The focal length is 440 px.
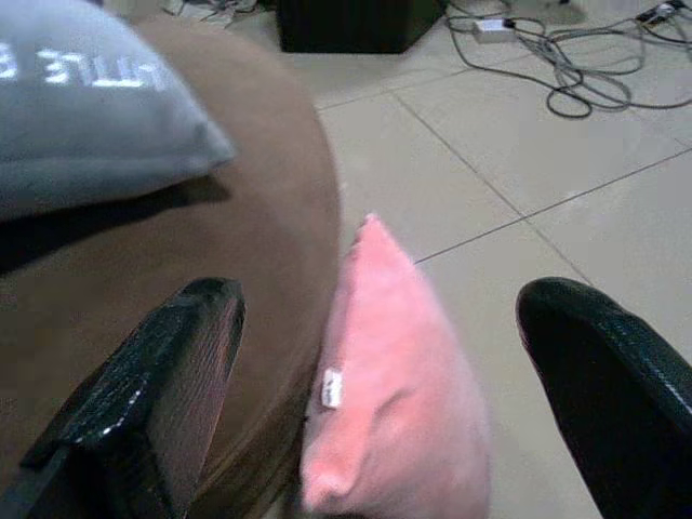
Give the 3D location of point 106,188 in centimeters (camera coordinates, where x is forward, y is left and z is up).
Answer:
(33.4, 17.9, 5.3)

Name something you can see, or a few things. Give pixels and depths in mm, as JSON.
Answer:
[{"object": "pink pillow", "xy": [395, 400], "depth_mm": 378}]

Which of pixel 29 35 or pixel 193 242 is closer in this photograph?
pixel 29 35

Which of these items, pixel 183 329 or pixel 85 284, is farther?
pixel 85 284

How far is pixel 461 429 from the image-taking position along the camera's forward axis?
447mm

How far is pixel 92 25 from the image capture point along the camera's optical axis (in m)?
0.325

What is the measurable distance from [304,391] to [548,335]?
0.328 m

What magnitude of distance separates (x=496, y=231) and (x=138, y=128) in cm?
78.6

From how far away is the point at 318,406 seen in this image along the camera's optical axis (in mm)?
379

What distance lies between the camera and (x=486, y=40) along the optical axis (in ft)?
4.763

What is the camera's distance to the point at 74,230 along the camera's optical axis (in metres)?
0.370

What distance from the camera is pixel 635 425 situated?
0.219 feet

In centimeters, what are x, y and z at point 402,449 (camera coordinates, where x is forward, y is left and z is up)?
(37.2, -4.8, -15.9)

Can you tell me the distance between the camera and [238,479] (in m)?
0.356

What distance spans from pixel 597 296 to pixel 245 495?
402 mm

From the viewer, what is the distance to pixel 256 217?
406mm

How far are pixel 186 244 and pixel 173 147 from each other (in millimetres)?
80

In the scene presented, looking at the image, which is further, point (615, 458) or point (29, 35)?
point (29, 35)
